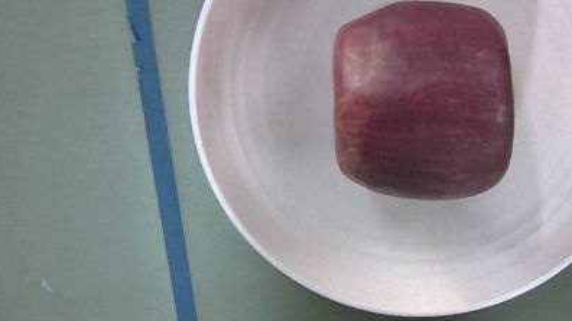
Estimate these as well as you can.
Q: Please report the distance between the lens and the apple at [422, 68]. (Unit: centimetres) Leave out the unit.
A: 22.7
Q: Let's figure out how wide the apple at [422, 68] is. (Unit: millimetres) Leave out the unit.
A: 62
